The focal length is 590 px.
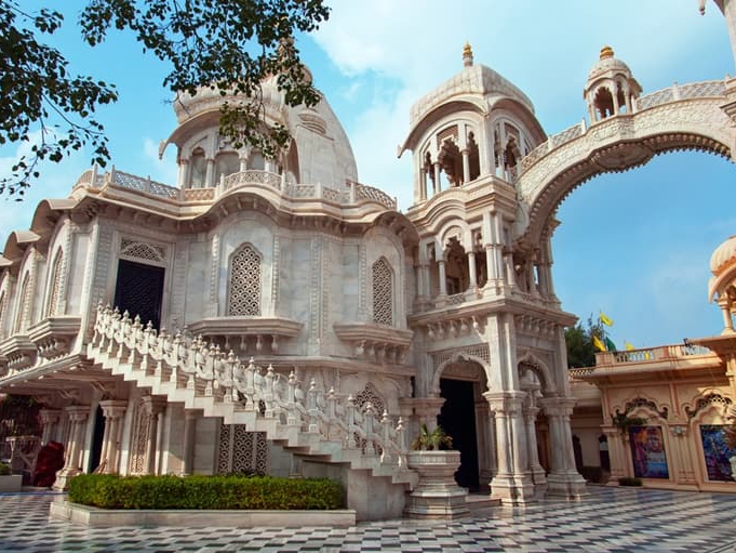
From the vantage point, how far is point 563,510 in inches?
528

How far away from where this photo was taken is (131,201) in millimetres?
15085

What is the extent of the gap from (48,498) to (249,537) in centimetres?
795

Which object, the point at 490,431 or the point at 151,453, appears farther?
the point at 490,431

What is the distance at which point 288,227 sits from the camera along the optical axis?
15.9 meters

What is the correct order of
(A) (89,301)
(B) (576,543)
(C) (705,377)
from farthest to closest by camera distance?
(C) (705,377) → (A) (89,301) → (B) (576,543)

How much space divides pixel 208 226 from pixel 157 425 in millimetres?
5323

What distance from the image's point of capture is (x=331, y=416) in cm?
1173

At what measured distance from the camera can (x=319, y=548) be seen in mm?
8498

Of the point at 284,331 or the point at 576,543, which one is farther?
the point at 284,331

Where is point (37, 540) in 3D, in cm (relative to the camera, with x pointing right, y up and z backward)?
(-494, -393, -871)

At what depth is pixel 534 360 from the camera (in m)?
16.8

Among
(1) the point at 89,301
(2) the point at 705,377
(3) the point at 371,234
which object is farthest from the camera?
(2) the point at 705,377

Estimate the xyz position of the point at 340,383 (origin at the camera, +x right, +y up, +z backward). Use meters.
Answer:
(-0.70, -2.76, -15.19)

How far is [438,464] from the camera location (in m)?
12.2

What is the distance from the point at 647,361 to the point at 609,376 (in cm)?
141

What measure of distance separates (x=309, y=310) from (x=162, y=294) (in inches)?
155

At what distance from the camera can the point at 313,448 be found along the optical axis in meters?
11.0

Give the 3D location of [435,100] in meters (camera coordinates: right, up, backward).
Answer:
(2.18, 5.73, -19.19)

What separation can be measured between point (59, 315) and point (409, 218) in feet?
34.0

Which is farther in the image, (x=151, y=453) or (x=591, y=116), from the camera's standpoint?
(x=591, y=116)

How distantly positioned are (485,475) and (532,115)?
38.2 ft

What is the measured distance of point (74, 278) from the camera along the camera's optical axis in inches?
562
